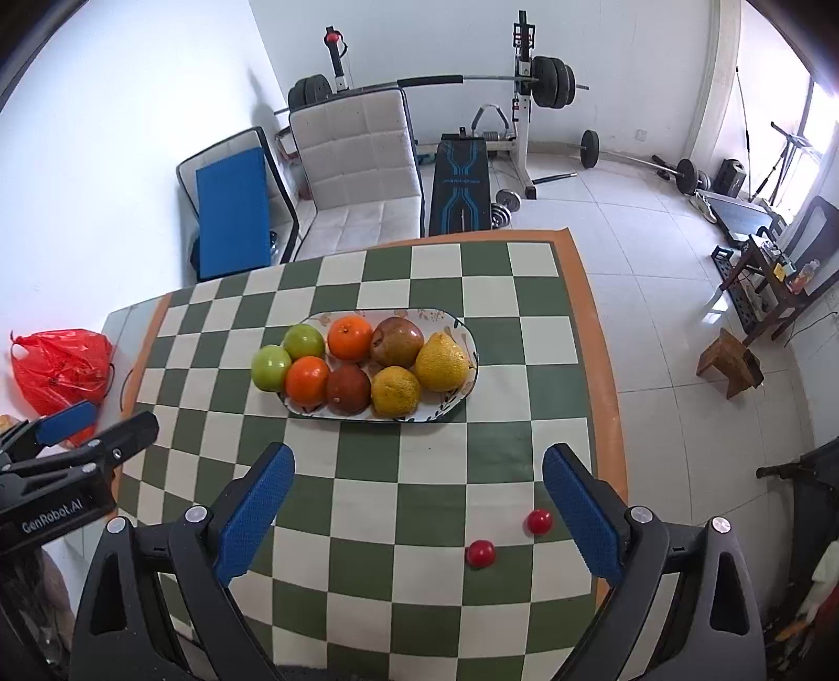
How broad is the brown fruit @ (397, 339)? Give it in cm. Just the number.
6.0

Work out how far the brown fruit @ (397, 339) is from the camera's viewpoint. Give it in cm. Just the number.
37.3

